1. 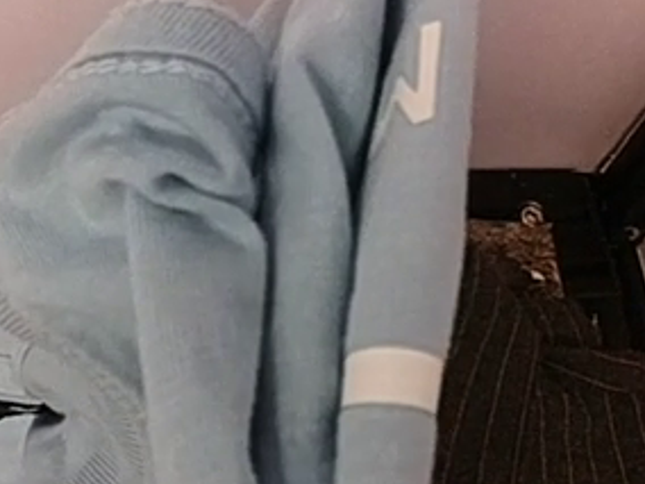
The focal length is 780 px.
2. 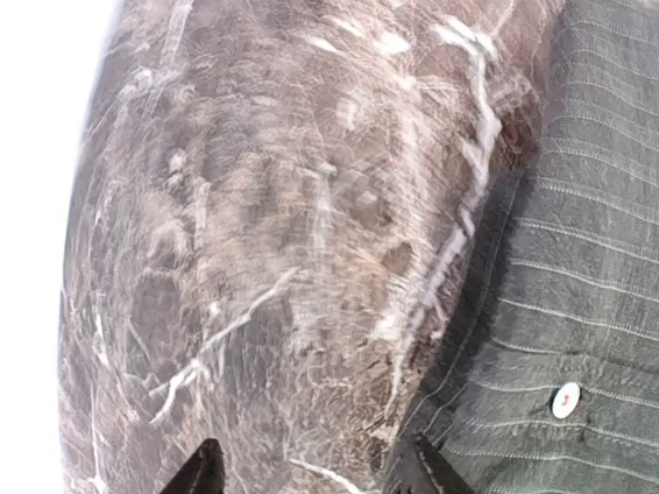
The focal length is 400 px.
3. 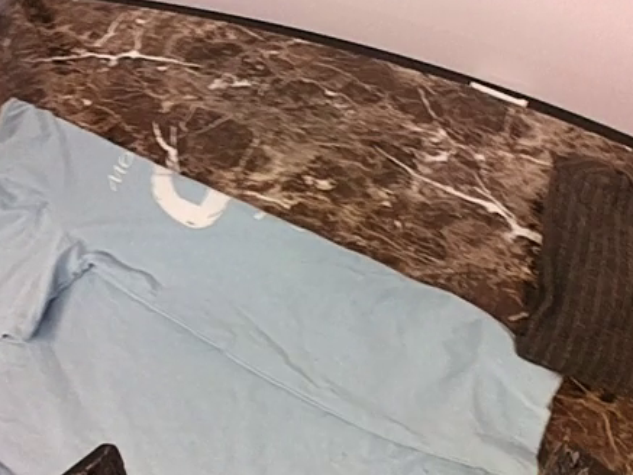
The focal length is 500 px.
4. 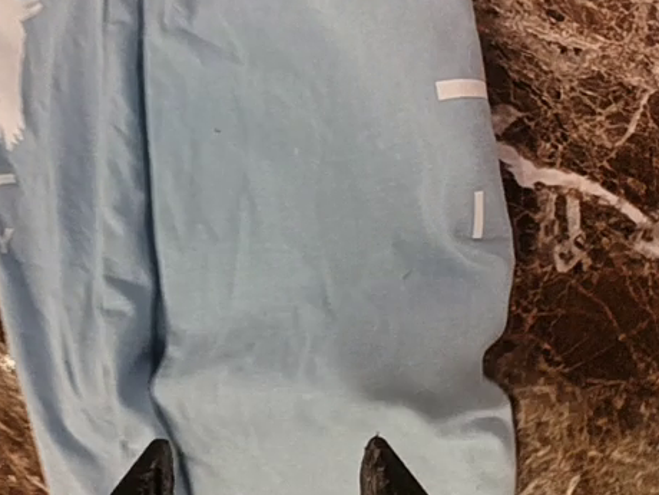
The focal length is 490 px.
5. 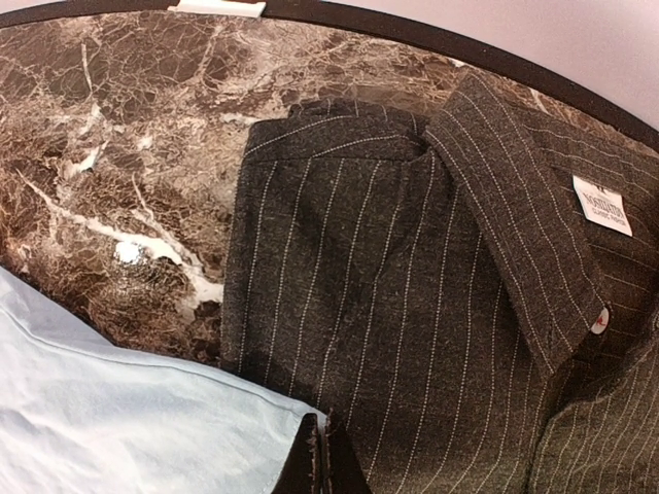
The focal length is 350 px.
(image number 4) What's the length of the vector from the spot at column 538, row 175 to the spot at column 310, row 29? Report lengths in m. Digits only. 0.079
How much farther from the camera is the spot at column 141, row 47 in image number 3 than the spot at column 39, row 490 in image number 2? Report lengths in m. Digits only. 0.228
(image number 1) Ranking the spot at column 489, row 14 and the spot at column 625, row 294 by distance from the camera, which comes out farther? spot at column 625, row 294
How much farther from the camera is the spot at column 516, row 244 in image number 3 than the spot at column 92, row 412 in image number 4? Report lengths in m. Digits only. 0.202
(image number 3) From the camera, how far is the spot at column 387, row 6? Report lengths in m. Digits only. 0.480
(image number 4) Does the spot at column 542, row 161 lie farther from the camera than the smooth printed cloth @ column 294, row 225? no
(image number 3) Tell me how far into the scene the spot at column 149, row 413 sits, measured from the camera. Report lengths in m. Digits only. 0.344
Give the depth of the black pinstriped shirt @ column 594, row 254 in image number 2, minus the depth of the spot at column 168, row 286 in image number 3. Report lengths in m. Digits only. -0.290
